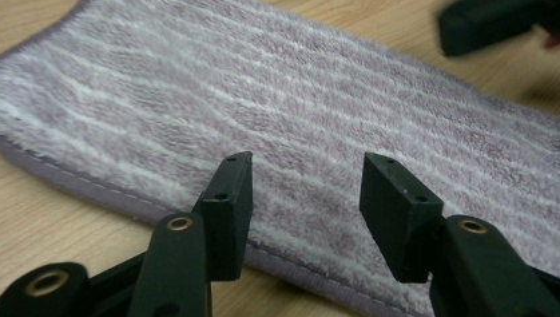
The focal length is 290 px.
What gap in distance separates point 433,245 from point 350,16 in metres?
0.190

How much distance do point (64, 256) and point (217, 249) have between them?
7.6cm

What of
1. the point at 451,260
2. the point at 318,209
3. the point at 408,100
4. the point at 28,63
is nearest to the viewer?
the point at 451,260

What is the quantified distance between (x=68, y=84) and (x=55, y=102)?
0.45 inches

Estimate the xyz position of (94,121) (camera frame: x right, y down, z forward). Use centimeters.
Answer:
(-8.4, -1.7, 13.0)

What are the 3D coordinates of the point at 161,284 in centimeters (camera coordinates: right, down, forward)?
(-2.0, 2.1, 4.9)

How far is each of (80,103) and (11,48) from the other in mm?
46

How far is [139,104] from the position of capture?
0.138 meters

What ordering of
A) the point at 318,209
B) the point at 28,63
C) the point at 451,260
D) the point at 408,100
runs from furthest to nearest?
the point at 408,100 > the point at 28,63 > the point at 318,209 > the point at 451,260

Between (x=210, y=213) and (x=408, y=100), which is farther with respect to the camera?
(x=408, y=100)

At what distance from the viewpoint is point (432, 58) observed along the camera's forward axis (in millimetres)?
204

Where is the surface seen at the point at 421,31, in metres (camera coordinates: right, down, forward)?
(0.106, -0.095, 0.217)

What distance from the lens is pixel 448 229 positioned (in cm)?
6.5

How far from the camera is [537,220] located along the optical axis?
0.481 ft

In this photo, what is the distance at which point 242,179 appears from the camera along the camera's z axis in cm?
8.2

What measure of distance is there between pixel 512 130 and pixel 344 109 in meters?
0.111

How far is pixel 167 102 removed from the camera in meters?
0.141

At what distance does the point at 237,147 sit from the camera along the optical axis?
5.07 inches

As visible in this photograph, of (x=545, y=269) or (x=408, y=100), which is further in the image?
(x=408, y=100)

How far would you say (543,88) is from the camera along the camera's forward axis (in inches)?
8.51

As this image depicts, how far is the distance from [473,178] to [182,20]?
0.189 m

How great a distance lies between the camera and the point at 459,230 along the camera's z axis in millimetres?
64

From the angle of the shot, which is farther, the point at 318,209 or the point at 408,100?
the point at 408,100
